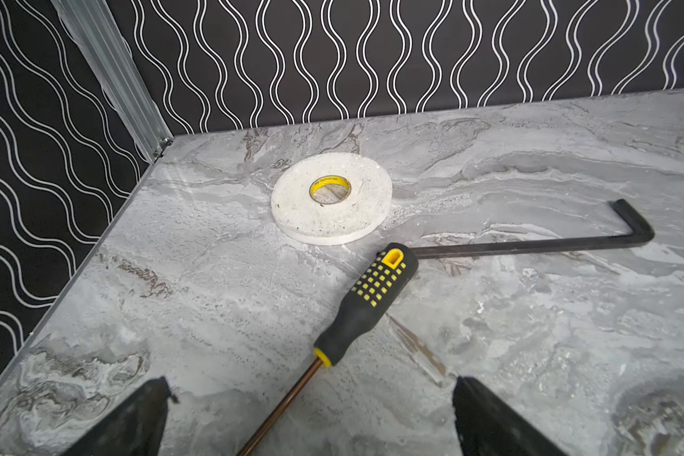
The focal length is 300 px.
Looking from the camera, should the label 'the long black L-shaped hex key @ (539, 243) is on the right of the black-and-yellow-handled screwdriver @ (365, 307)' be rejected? No
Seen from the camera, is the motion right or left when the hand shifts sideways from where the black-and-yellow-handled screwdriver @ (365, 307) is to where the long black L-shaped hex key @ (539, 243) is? Right
